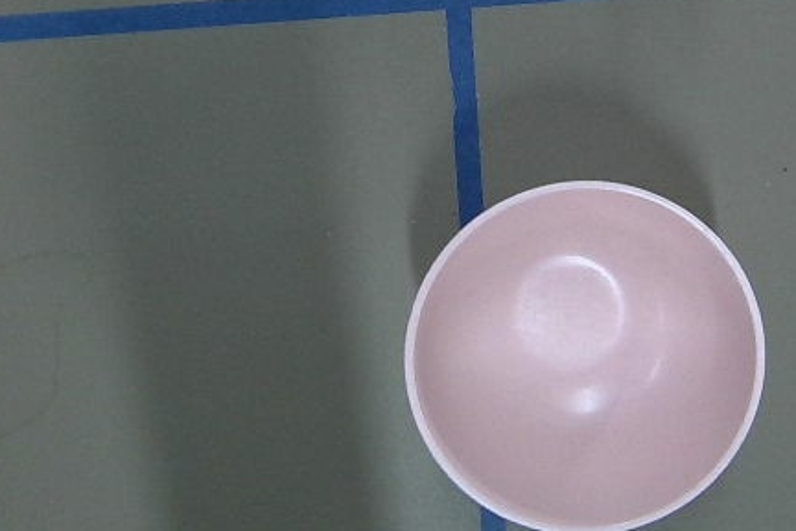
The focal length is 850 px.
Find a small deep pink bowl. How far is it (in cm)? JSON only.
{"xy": [583, 354], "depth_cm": 34.2}
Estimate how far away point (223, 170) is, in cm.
34.3
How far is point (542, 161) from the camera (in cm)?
34.6
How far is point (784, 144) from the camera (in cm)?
34.7
